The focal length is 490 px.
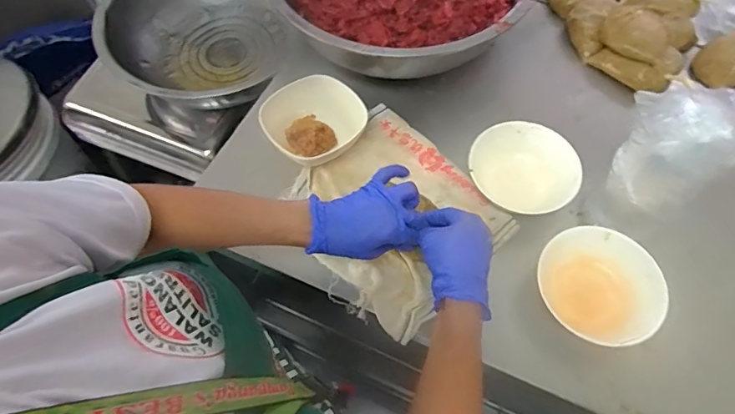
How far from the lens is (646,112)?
0.483 metres

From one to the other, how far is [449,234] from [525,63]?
0.421m

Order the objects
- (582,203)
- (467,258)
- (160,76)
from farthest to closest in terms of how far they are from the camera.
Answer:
(160,76)
(582,203)
(467,258)

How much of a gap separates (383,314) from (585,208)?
0.307 metres

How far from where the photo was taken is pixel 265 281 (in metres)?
0.991

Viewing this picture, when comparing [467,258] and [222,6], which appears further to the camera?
[222,6]

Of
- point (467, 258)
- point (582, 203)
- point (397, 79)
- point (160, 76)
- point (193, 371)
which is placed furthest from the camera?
point (160, 76)

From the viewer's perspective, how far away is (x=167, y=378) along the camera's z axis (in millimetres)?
263

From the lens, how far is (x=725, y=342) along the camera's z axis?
774 mm

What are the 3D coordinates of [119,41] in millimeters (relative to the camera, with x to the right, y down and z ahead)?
(-470, -315, 932)

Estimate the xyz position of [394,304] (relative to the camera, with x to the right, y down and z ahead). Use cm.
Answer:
(3.3, 11.8, 59.4)

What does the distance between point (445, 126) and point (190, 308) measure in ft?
1.884

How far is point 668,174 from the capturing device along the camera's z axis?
51.8cm

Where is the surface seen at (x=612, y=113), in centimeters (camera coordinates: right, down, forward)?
(37.9, -14.4, 75.8)

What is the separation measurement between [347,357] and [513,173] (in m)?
0.489

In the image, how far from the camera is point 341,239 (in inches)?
20.19

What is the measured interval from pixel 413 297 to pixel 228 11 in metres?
0.800

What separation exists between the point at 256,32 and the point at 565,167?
74.6 centimetres

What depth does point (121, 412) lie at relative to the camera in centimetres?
22.6

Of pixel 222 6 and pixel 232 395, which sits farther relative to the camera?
pixel 222 6

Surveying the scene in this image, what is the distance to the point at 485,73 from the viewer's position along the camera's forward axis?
2.623ft

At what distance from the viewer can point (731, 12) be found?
82.8 centimetres

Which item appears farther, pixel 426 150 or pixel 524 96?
pixel 524 96
